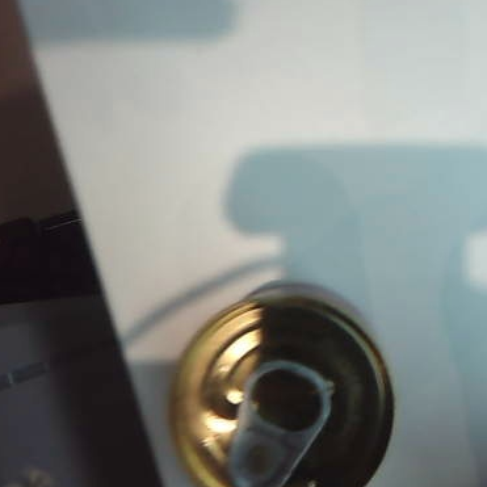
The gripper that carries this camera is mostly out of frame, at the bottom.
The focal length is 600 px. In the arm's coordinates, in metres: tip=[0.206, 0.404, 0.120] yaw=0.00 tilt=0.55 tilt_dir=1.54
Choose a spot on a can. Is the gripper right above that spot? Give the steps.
Can: pixel (284, 394)
Going straight down, the gripper lands at: (292, 401)
Offset right in the image ≈ -0.002 m
Offset up in the image ≈ 0.001 m
Image right, in the arm's axes = (cos(yaw), sin(yaw)) = (cos(0.00), sin(0.00)) = (1.000, 0.000)
Image up, in the arm's axes = (-sin(yaw), cos(yaw)) = (0.000, 1.000)
Move = offset right × image right + offset up × image up = -0.002 × (1.000, 0.000) + 0.001 × (0.000, 1.000) = (-0.002, 0.001) m
Target = tip + move = (0.206, 0.404) + (-0.002, 0.001) = (0.204, 0.405) m
Length of the move = √((-0.002)² + 0.001²) = 0.002 m
Lined up (within 0.02 m)? 0.002 < 0.02, so yes
